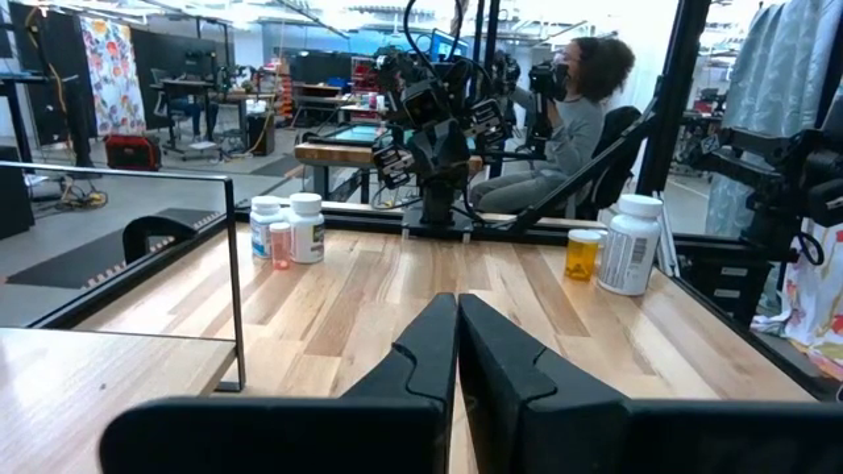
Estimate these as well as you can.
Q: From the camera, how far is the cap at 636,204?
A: Around 56.4 centimetres.
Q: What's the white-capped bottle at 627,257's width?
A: Somewhere near 6.4 centimetres.
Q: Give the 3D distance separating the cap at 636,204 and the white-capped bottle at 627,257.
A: Somewhere around 7.2 centimetres.
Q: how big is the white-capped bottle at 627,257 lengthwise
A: About 13.8 centimetres.
